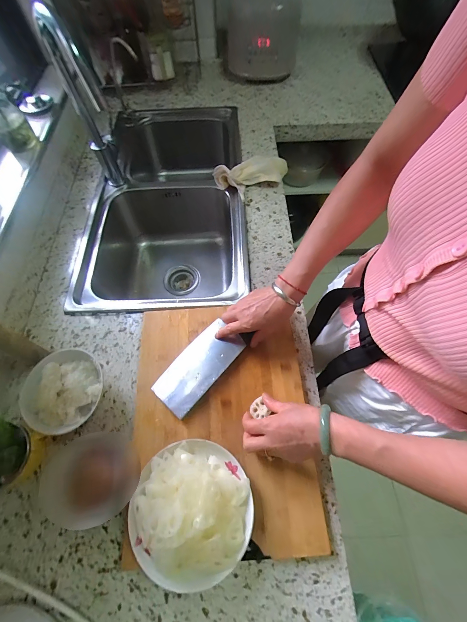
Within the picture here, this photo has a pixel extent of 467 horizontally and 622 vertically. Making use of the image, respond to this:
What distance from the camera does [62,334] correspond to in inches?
21.48

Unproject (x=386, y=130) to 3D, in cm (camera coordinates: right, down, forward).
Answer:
(18.2, -21.5, 31.7)

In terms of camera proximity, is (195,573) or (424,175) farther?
(195,573)

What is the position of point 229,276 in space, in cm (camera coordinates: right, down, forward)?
(-1.2, -10.6, 80.7)

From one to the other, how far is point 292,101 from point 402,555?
168.4cm

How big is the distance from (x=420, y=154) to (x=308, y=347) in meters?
0.353

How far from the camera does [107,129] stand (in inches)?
30.71

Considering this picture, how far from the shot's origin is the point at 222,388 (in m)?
0.471

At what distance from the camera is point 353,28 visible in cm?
107.5

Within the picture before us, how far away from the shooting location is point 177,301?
0.579 meters

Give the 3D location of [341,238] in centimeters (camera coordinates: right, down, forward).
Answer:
(15.7, -10.5, 38.4)

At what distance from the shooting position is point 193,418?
0.448 metres

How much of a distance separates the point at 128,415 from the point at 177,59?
1.106m

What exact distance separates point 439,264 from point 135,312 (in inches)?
20.27

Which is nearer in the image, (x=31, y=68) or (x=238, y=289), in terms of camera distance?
(x=238, y=289)

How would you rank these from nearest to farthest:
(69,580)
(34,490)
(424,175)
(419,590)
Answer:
(424,175), (69,580), (34,490), (419,590)

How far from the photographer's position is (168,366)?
48.7 centimetres

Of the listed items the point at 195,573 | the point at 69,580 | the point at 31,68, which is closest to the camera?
the point at 195,573

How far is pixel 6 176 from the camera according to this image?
0.680 metres

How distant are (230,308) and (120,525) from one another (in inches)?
14.87

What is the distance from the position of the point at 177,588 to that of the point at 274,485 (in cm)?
17.2

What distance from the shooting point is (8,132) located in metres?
0.589

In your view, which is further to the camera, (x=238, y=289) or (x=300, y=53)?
(x=300, y=53)
